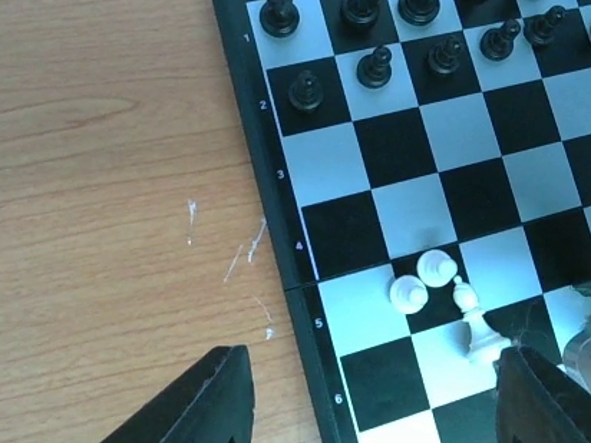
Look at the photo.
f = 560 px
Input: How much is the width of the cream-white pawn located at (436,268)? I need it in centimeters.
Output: 1.6 cm
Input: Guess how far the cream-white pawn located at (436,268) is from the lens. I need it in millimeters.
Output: 239 mm
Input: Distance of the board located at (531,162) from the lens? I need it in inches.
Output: 10.3 in
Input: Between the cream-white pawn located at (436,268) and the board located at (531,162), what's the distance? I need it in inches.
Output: 2.7 in
